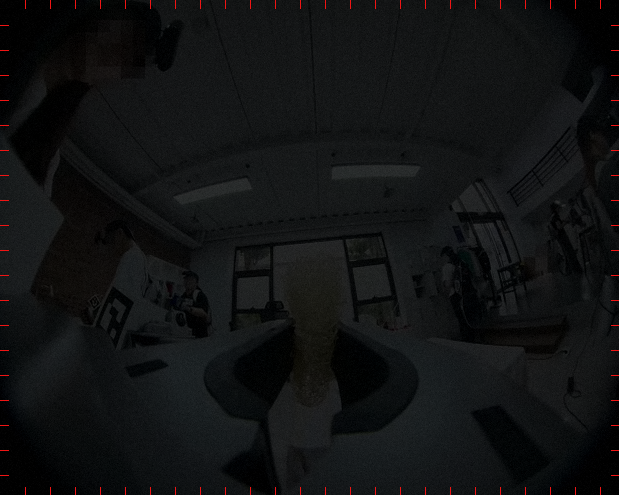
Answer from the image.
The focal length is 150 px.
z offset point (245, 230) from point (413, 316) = 1.00 m
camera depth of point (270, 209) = 2.84 m
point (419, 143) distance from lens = 1.45 m
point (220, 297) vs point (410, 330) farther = point (220, 297)
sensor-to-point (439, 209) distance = 2.77 m
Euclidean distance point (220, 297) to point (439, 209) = 5.18 m
